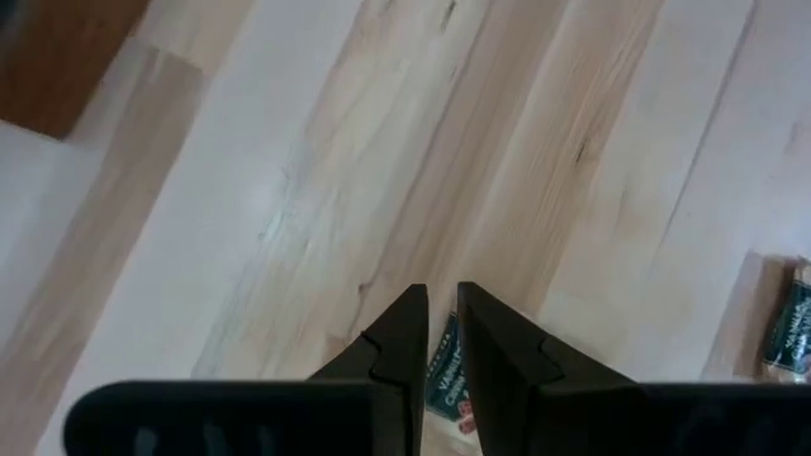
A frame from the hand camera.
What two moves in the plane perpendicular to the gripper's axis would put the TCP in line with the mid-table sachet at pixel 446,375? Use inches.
0.3in to the right; 2.6in down.
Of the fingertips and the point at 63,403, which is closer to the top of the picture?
The fingertips.
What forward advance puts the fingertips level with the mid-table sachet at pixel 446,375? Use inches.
2.1in.
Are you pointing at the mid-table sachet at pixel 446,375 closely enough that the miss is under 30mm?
No.
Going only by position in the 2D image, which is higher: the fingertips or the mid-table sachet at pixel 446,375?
The fingertips.
